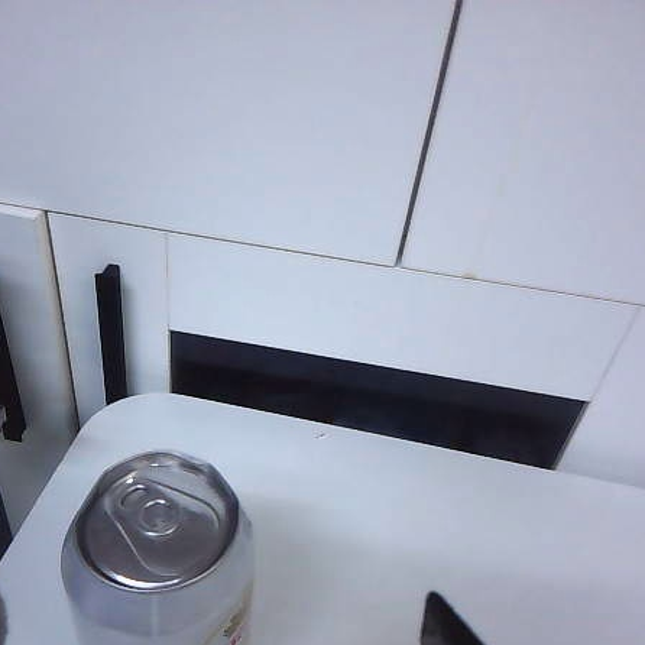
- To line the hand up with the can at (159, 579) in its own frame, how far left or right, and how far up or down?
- Left by 1.0 inches, down by 3.2 inches.
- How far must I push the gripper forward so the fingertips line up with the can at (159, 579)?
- ~2.7 inches.
